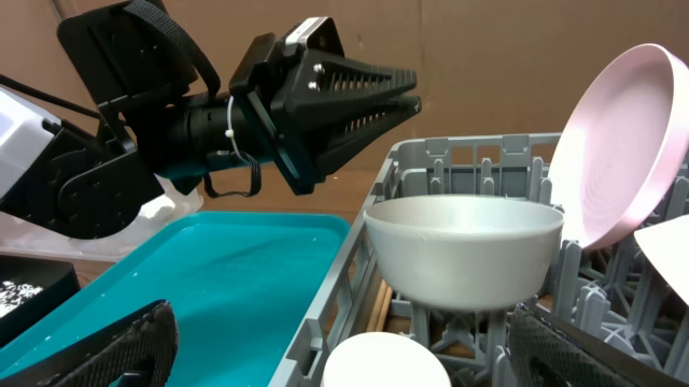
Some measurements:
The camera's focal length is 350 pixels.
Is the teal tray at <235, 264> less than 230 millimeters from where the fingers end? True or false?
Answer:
false
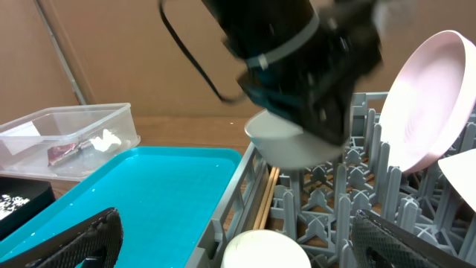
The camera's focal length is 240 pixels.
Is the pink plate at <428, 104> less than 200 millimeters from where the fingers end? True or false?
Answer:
false
